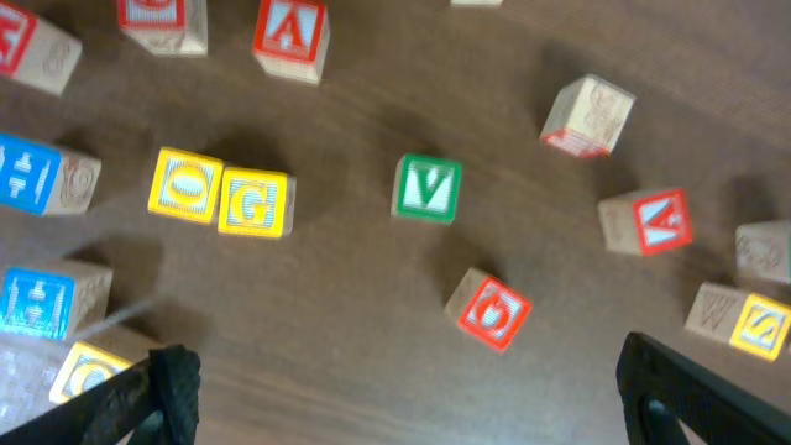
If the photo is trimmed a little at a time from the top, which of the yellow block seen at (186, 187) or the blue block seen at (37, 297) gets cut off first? the yellow block
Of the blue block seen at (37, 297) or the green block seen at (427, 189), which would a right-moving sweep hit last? the green block
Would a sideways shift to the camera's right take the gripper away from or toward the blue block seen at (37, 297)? away from
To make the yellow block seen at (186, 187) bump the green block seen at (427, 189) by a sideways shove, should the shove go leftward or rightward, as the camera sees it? rightward
